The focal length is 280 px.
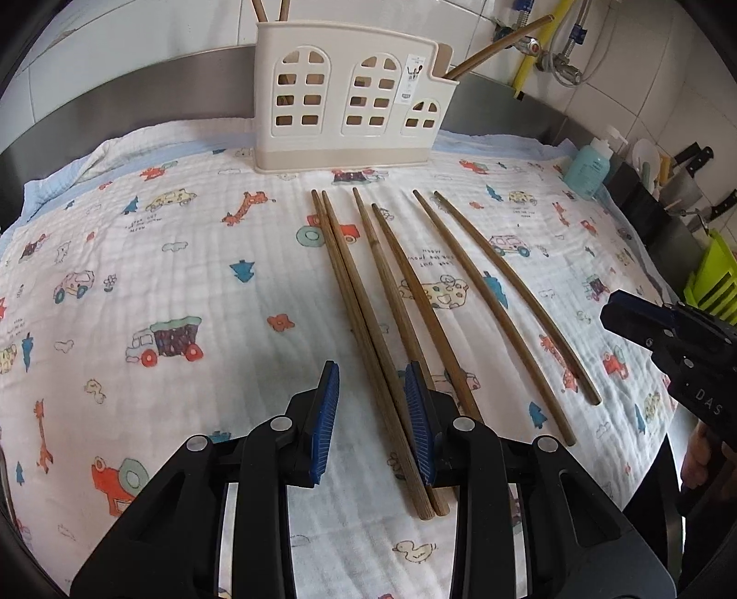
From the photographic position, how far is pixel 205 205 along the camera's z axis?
193 mm

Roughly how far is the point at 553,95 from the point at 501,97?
185 millimetres

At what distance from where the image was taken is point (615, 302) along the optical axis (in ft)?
0.422

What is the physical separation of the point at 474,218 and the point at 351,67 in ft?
0.576

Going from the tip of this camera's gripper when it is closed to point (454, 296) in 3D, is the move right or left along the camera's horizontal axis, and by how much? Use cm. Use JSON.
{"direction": "right", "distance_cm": 5.6}

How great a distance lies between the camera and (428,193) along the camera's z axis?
258 mm

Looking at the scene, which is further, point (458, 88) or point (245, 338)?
point (458, 88)

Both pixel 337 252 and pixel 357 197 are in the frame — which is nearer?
pixel 337 252

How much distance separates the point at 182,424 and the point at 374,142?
26.9 cm

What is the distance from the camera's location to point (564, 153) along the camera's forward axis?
1.450 feet

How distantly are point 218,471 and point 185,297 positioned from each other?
0.393 feet

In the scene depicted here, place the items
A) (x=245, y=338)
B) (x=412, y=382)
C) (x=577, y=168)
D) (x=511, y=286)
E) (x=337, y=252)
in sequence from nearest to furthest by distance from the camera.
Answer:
(x=412, y=382), (x=245, y=338), (x=337, y=252), (x=511, y=286), (x=577, y=168)

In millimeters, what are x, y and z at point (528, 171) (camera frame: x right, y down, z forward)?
(250, -203, 371)

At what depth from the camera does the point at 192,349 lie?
0.131 m

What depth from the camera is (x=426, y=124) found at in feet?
0.814

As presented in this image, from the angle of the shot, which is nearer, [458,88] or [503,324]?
[503,324]

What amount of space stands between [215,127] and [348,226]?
0.741 ft

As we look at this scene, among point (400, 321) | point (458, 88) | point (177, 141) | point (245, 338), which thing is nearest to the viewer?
point (245, 338)

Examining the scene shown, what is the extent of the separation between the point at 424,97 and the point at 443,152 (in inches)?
4.70

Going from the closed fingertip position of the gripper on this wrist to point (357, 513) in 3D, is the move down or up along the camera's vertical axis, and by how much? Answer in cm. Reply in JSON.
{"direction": "down", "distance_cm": 6.5}

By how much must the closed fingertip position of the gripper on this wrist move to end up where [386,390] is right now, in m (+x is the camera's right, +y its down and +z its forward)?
(0.008, 0.012, 0.009)

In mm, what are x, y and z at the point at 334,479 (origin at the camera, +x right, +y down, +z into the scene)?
(-17, 84, 112)

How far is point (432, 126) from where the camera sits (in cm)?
25.3

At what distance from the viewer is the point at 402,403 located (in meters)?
0.138

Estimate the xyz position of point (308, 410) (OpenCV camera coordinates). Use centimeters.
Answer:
(-2.1, 3.8, 8.8)

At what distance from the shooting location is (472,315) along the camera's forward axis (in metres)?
0.180

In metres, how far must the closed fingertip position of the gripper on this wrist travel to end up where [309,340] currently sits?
0.041
